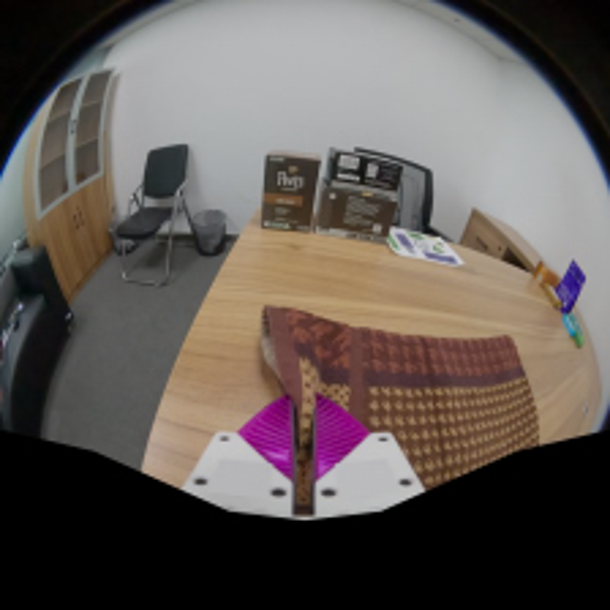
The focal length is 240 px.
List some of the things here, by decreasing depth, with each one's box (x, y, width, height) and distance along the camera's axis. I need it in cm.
gray trash bin: [191, 210, 35, 46]; 158.0 cm
black office chair: [114, 144, 74, 142]; 119.5 cm
black office chair: [354, 147, 98, 95]; 87.0 cm
dark brown box: [316, 185, 82, 57]; 41.1 cm
black cardboard box: [261, 150, 60, 81]; 36.7 cm
black cardboard box: [327, 150, 76, 41]; 35.7 cm

